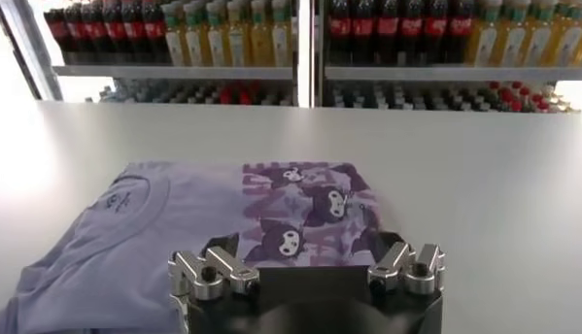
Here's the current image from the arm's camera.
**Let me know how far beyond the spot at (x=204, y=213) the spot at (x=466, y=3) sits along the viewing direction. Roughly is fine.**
about 24in

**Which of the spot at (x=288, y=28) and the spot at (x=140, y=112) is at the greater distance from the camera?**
the spot at (x=288, y=28)

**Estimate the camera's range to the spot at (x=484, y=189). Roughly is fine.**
about 14in

